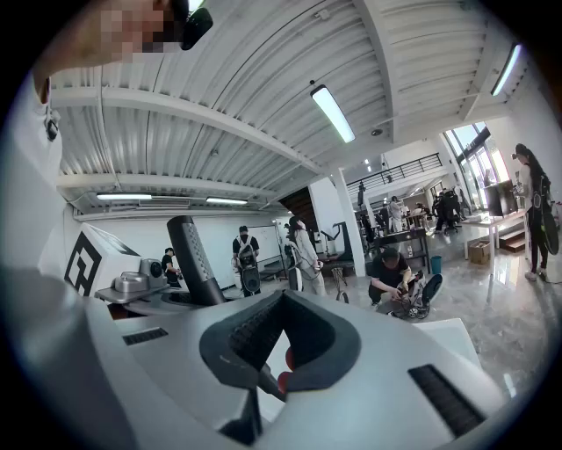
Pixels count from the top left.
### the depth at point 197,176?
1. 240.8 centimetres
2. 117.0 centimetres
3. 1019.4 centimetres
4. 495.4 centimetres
1. 240.8 centimetres

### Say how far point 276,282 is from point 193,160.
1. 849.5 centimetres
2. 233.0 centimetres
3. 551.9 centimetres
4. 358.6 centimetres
4. 358.6 centimetres

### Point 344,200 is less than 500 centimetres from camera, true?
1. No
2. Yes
2. Yes

